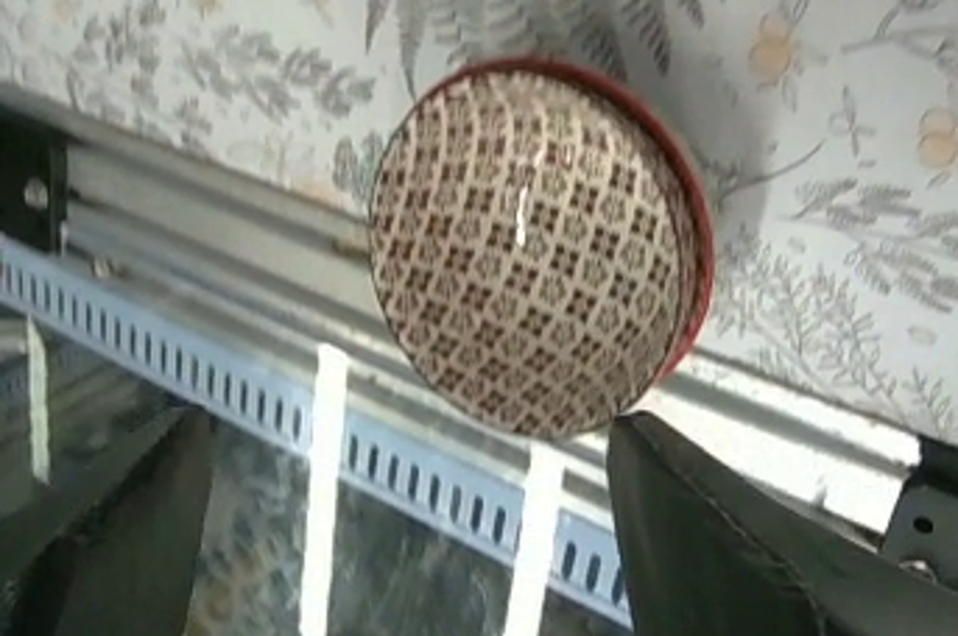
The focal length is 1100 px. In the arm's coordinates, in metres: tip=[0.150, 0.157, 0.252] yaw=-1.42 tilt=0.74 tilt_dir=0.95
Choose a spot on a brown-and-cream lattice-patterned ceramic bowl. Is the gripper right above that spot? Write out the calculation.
Brown-and-cream lattice-patterned ceramic bowl: at (543, 227)
Spot straight below the gripper: (845, 18)
Offset right in the image ≈ -0.061 m
Offset up in the image ≈ -0.056 m
Image right, in the arm's axes = (cos(yaw), sin(yaw)) = (cos(-1.42), sin(-1.42)) = (0.150, -0.989)
Image up, in the arm's axes = (-sin(yaw), cos(yaw)) = (0.989, 0.150)
Move = offset right · image right + offset up · image up = -0.061 · (0.150, -0.989) + (-0.056) · (0.989, 0.150) = (-0.065, 0.052) m
Goal = tip + move = (0.150, 0.157) + (-0.065, 0.052) = (0.085, 0.209) m
Length of the move = √((-0.065)² + 0.052²) = 0.083 m
Lined up (within 0.02 m)? 0.083 ≥ 0.02, so no
